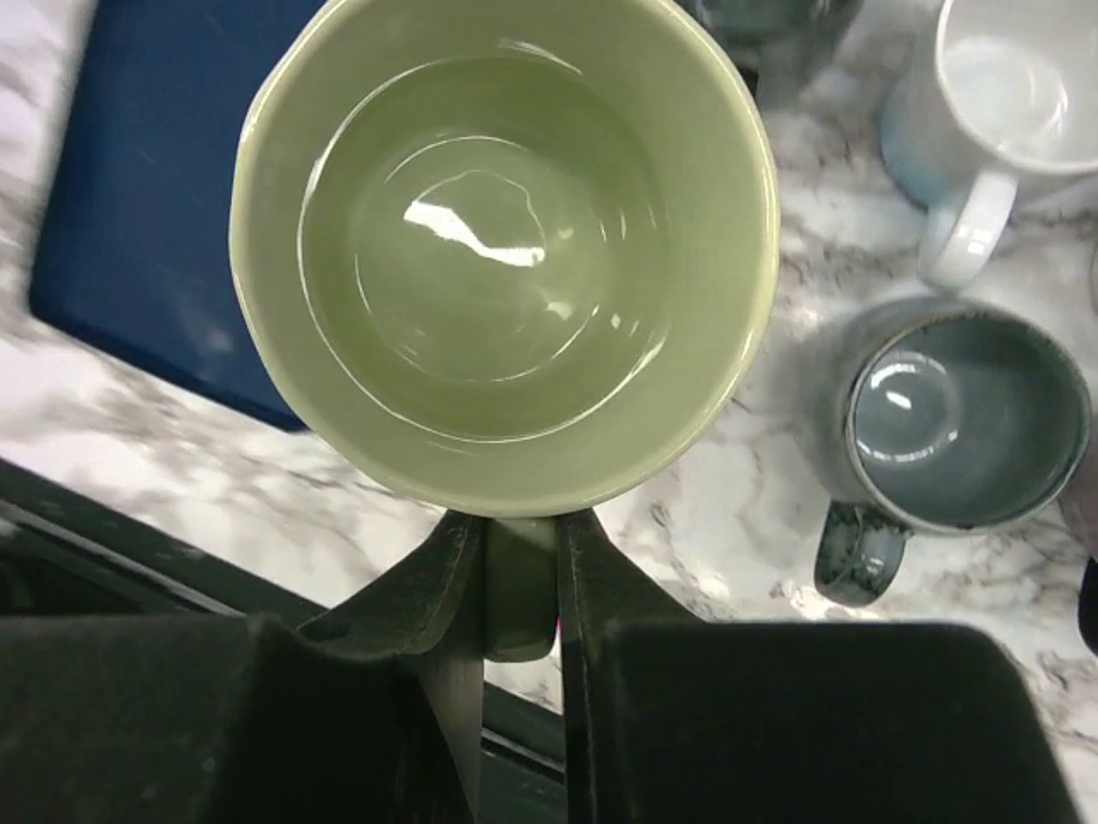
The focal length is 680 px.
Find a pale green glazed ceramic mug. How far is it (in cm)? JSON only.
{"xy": [505, 222], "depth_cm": 14.7}
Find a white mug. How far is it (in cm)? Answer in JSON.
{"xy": [1026, 112], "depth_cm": 29.7}
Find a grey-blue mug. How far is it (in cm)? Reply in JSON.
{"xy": [947, 421], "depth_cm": 31.2}
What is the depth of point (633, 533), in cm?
34.7
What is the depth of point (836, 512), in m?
0.290
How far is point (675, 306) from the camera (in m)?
0.138
